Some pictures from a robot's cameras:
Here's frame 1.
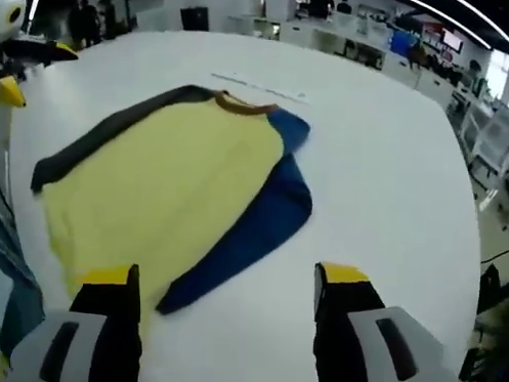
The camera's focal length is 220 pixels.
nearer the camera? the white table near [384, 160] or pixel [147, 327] Pixel [147, 327].
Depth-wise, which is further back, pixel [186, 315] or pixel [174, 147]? Pixel [174, 147].
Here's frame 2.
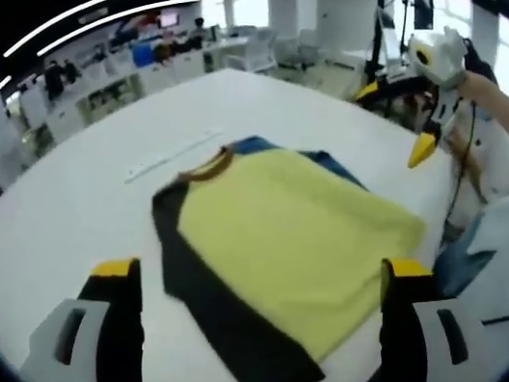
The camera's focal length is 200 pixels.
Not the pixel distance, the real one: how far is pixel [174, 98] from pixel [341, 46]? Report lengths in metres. 4.429 m.
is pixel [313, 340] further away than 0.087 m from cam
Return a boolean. True
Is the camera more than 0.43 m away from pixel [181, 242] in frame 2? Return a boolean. False
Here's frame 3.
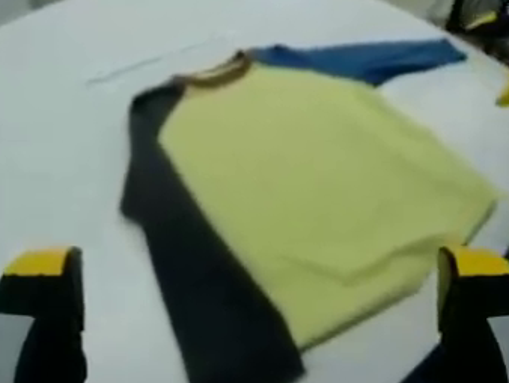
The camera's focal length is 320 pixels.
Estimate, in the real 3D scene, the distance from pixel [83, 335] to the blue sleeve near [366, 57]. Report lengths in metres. 0.559 m.
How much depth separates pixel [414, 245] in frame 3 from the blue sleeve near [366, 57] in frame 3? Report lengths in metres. 0.200 m.
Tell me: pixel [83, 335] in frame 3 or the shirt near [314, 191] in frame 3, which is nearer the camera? Pixel [83, 335] in frame 3.
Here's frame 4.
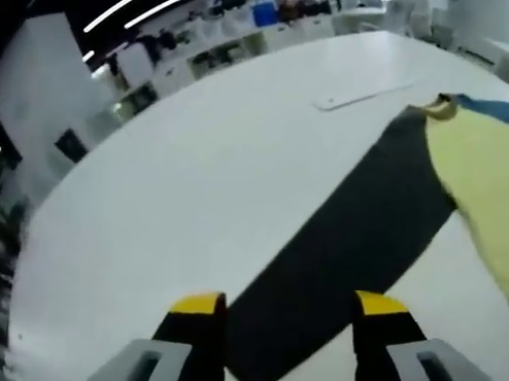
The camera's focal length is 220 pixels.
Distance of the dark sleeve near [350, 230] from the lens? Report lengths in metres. 0.210 m.
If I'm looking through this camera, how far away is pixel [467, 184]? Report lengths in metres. 0.178 m.
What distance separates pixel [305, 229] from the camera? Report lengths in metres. 0.230 m.
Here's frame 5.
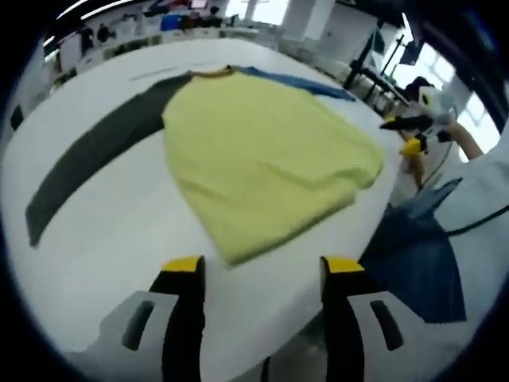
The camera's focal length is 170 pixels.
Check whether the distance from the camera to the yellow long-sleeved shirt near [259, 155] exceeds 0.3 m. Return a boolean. False
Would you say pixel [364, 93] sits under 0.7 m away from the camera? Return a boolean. False
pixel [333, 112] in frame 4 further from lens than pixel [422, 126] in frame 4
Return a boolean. True
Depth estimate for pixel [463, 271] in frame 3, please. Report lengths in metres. 0.085 m.
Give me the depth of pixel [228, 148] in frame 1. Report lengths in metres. 0.310 m.
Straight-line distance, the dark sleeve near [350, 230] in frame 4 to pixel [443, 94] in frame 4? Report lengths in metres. 0.388 m.
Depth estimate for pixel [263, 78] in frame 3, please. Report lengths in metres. 0.455 m.
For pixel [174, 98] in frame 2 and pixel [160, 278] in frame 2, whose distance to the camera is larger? Pixel [174, 98] in frame 2.
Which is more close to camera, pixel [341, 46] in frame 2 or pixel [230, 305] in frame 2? Pixel [230, 305] in frame 2.
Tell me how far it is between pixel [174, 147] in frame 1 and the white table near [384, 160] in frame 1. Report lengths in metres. 0.351 m.
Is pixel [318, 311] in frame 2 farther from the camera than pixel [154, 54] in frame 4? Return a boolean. False
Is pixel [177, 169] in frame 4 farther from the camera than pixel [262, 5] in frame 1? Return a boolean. False
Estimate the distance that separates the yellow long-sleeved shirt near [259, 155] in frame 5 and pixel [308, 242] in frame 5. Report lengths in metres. 0.115 m.
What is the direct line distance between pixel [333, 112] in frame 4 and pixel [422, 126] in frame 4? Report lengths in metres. 0.161 m.
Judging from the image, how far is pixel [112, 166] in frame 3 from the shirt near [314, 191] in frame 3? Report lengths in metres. 0.236 m.
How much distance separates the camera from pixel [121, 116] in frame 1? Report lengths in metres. 0.341 m.
